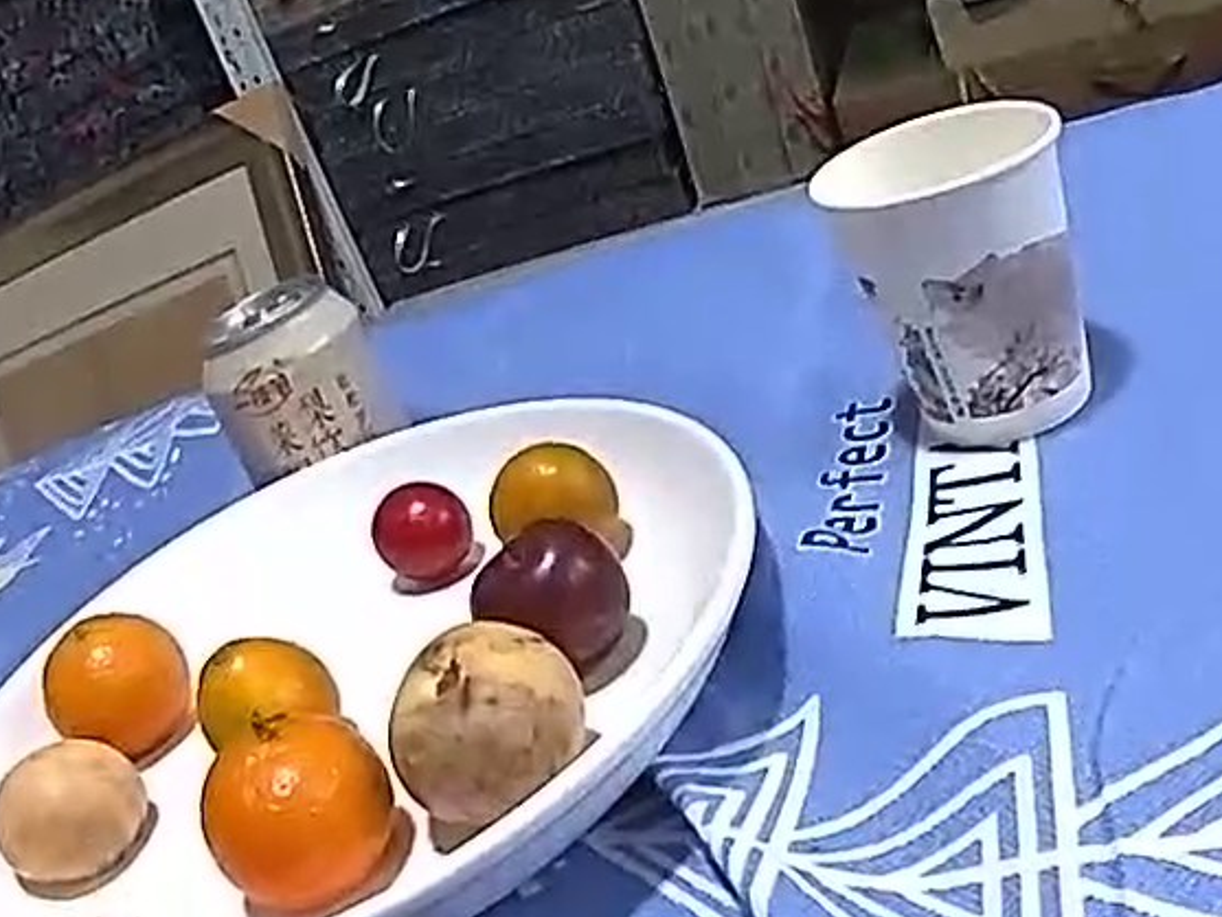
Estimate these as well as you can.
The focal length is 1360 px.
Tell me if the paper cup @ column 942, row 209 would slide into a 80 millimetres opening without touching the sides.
Yes.
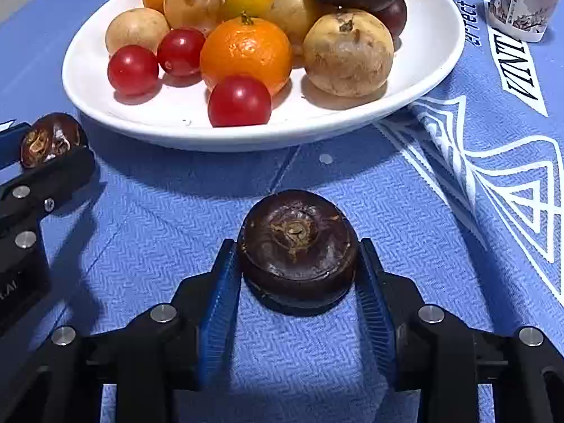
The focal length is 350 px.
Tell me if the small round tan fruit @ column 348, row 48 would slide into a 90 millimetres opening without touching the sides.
Yes.
